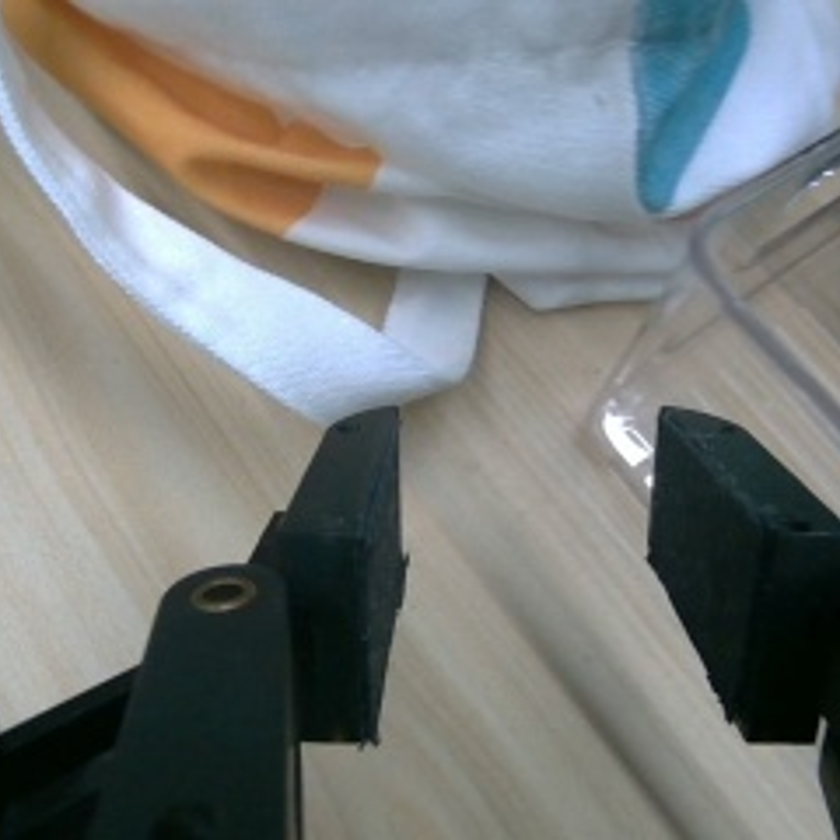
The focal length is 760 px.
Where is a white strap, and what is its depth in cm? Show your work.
Position in the image: (337, 369)
Edge pixels: (5, 128), (454, 380)
Size in the image = sqrt((454 - 5)**2 + (380 - 128)**2) = 515 px
Real size ~ 9.7 cm
Depth = focal length * real size / size in the image = 760 * 9.7 / 515 = 14.3 cm
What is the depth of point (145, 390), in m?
0.181
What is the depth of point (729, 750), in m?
0.163
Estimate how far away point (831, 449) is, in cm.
19.3
